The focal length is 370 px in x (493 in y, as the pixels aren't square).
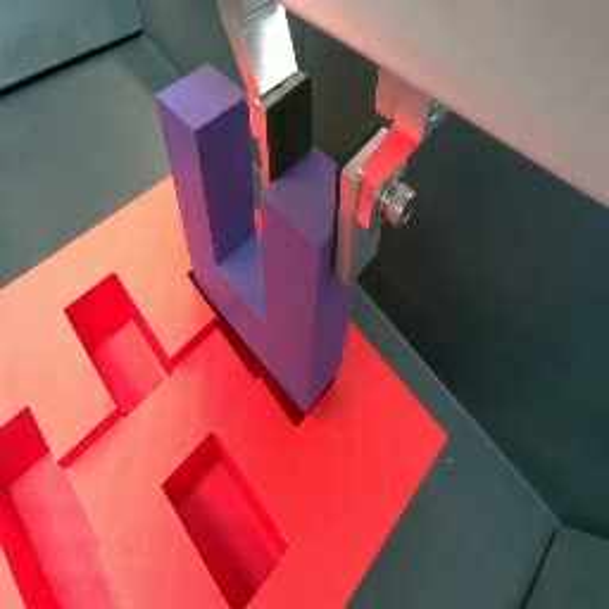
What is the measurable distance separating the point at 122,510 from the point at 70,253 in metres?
0.13

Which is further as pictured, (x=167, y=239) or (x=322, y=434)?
(x=167, y=239)

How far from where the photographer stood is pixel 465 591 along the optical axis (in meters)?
0.23

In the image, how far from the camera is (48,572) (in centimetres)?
20.5

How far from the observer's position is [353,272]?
0.14 metres

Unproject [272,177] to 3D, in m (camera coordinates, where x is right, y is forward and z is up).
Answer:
(-0.010, 0.146, 0.037)

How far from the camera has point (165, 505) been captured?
0.18 metres

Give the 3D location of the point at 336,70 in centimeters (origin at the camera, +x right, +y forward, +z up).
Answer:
(2.7, 26.0, 12.3)

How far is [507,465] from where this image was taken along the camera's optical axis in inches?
10.57

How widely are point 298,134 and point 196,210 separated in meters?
0.08

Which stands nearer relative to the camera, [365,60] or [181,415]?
[181,415]

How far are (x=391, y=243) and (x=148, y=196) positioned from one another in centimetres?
18.1

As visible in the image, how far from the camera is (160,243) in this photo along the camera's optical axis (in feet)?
0.81

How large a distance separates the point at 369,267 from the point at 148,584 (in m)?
0.22

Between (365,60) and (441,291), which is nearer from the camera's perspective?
(365,60)

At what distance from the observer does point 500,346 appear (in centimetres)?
25.1

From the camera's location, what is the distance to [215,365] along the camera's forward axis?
0.23m

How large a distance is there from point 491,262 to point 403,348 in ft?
0.28

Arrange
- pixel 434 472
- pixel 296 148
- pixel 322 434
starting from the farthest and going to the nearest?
pixel 434 472, pixel 322 434, pixel 296 148

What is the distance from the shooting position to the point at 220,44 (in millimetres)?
341

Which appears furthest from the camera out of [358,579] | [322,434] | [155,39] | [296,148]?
[155,39]

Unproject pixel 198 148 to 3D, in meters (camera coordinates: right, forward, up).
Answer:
(-0.045, 0.167, 0.053)

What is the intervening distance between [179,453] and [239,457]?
0.04 m
